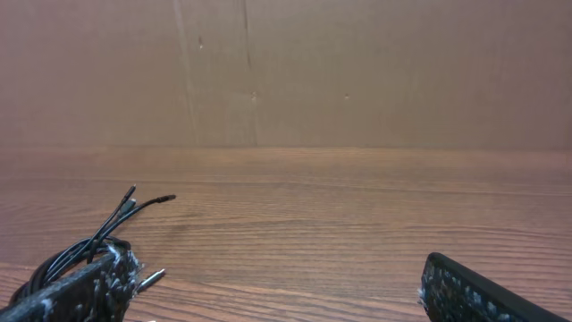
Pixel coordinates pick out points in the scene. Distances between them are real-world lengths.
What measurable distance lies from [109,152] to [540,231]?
0.809 m

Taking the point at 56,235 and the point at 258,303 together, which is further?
the point at 56,235

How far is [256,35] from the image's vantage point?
0.552 meters

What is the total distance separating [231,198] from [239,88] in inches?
9.68

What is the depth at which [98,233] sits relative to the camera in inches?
14.89

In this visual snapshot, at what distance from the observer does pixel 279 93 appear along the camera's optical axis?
1.951ft

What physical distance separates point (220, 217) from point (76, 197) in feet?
0.921

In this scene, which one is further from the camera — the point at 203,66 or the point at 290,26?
the point at 203,66

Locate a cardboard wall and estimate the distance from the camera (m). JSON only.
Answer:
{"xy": [357, 72], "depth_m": 0.555}

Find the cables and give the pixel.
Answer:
(85, 246)

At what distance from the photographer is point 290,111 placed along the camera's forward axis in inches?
23.90

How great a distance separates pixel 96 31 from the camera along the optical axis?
59.5cm

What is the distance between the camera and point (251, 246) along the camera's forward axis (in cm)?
36.9

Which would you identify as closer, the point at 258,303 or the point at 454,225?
the point at 258,303

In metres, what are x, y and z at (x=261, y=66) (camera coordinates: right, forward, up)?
(-0.044, 0.577, 0.185)

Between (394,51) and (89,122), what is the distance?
0.698 m

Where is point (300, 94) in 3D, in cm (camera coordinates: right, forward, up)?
(3.5, 58.9, 13.3)

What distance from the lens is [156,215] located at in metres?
0.442

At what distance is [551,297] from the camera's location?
0.914 ft
